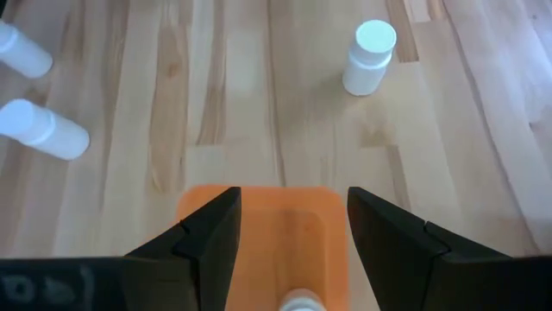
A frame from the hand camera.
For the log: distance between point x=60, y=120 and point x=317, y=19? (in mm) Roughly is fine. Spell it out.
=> Three hundred four millimetres
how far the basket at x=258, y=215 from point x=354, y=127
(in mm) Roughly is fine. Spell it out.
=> One hundred thirty-four millimetres
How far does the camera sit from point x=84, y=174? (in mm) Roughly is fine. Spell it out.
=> Three hundred one millimetres
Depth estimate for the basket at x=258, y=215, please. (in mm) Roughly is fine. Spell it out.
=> Two hundred seventy-two millimetres
